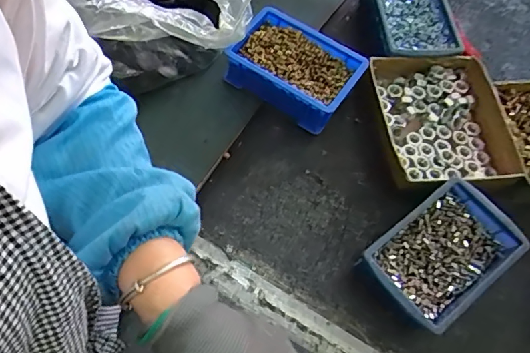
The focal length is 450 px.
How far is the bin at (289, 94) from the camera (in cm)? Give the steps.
Endpoints: (228, 48), (334, 112)
True size ~ 14.9 cm
Size in the image = sqrt((334 - 228)**2 + (112 - 48)**2) = 124 px
Depth = focal length * true size / size in the image = 450 * 14.9 / 124 = 54.1 cm
